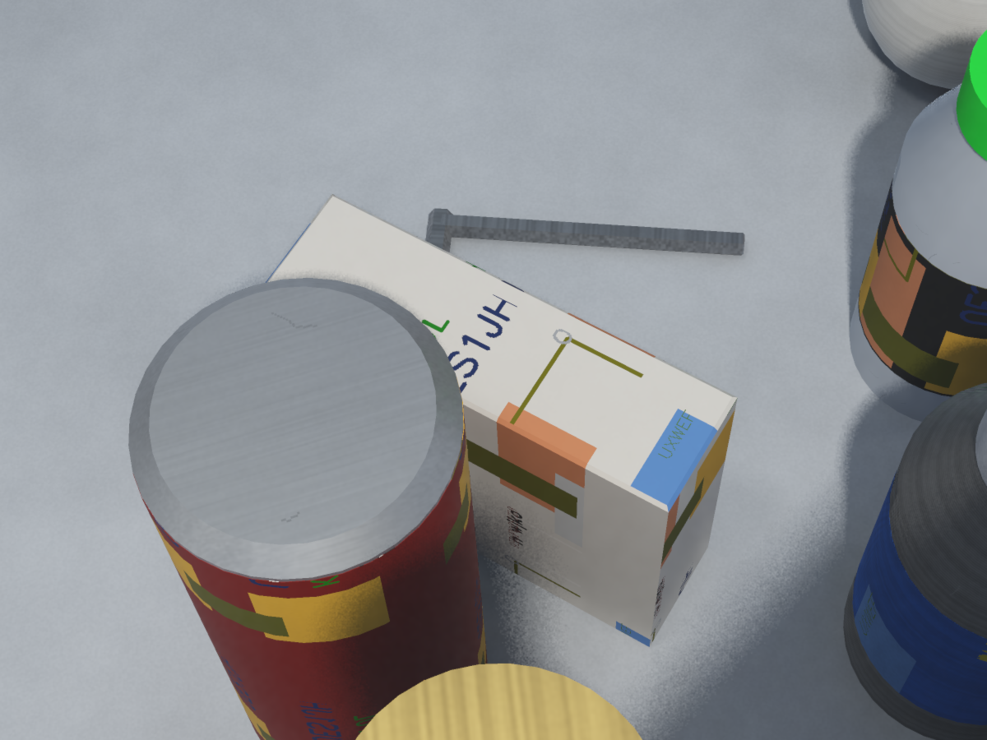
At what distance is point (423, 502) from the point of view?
283mm

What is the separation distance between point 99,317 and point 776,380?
165mm

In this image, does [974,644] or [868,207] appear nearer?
[974,644]

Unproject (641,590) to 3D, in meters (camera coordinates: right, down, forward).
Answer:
(0.031, 0.046, 0.382)

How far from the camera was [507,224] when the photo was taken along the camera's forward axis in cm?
45.4

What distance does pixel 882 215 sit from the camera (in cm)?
40.0

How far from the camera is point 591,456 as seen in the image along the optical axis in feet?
1.134

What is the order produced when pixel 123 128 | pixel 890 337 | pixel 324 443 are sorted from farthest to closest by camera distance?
1. pixel 123 128
2. pixel 890 337
3. pixel 324 443

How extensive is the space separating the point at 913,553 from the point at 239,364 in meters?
0.132

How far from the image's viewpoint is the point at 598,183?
1.527 feet

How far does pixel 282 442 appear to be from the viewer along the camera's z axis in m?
0.285

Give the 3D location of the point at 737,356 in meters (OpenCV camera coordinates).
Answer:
(0.058, -0.003, 0.441)

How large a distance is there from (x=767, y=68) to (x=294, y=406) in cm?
23.4

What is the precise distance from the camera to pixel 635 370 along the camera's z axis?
354mm

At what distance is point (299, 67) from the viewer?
0.485 metres

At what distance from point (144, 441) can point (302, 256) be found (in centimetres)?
8.9

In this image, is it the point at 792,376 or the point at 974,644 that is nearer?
the point at 974,644
